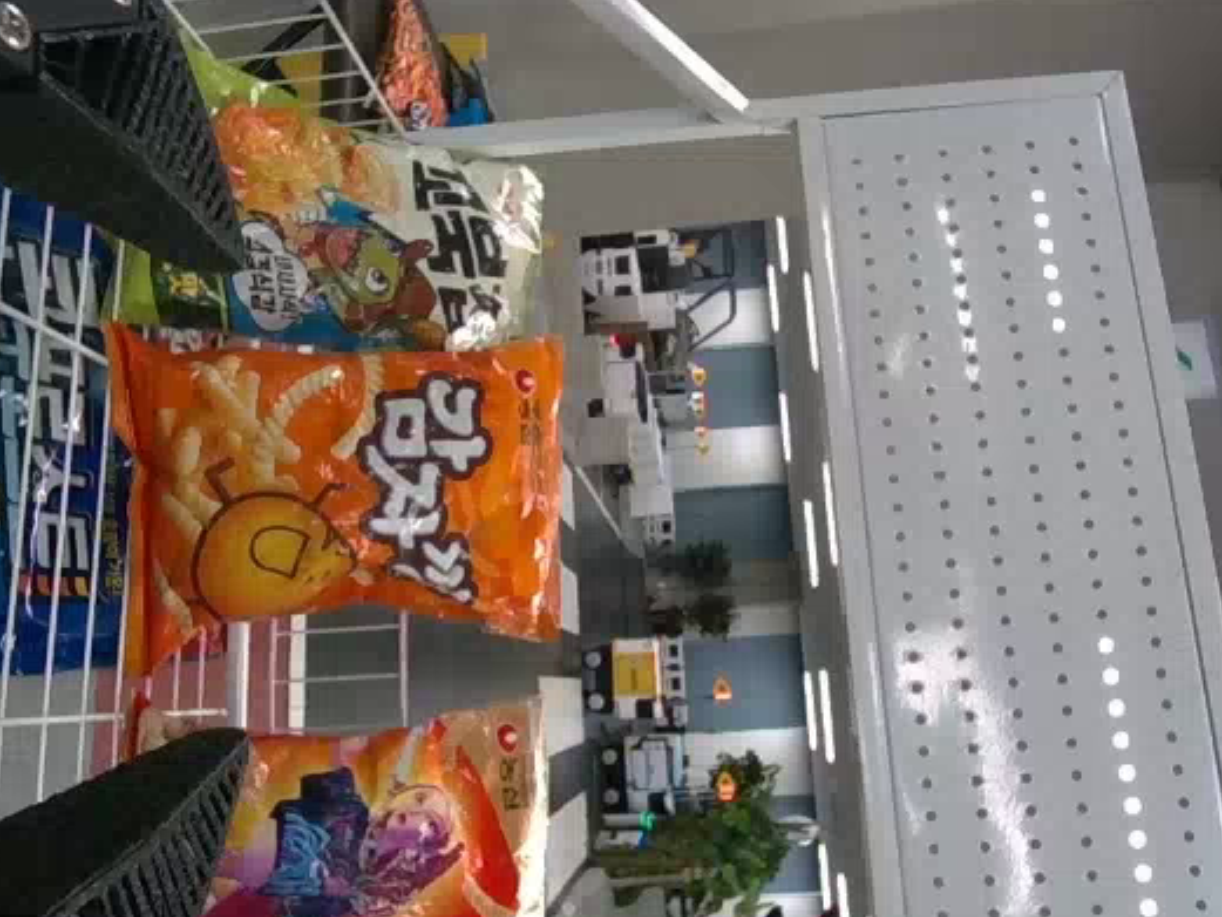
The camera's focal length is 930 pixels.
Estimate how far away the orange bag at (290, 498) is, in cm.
46.4
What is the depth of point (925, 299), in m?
0.515
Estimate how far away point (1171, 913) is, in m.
0.432
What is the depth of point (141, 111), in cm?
11.4
